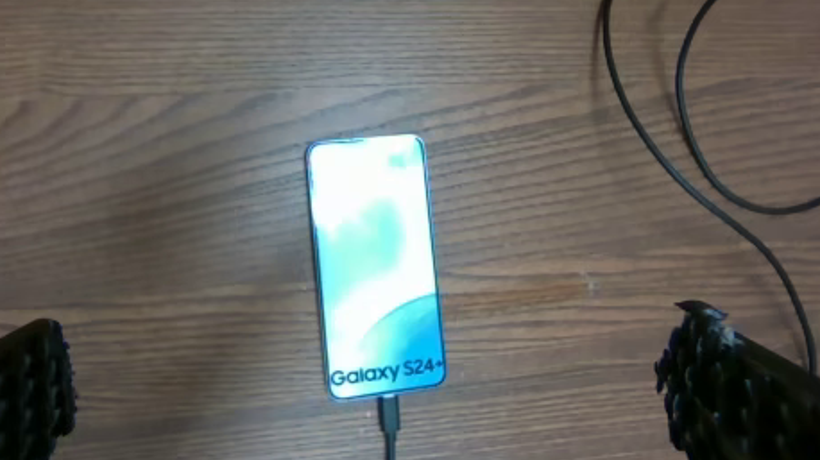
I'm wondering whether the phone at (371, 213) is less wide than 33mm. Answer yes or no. No.
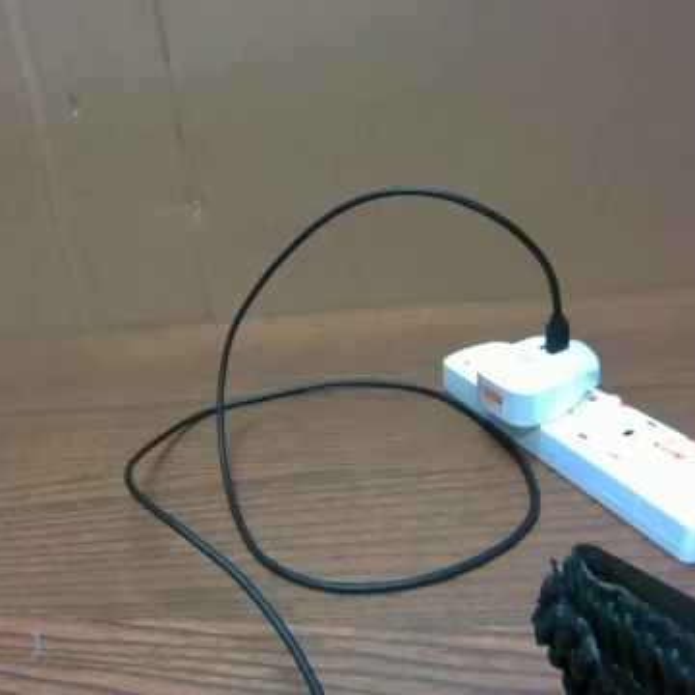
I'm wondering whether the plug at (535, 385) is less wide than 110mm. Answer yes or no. Yes.
